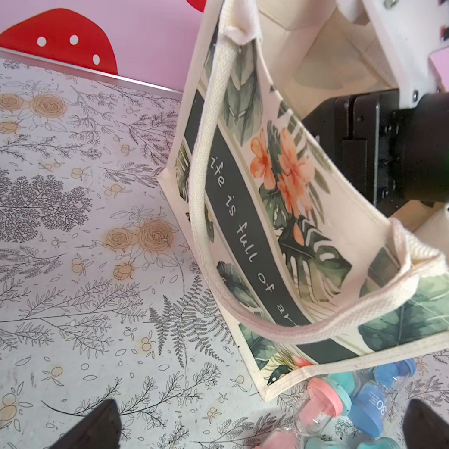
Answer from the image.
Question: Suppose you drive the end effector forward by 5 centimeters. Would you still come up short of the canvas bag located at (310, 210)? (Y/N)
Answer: Y

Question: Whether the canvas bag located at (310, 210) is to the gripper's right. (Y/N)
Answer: Y

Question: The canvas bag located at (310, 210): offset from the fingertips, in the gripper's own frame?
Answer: right: 2.4 centimeters / up: 3.4 centimeters / forward: 8.3 centimeters

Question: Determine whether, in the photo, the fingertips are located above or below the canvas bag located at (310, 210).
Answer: below

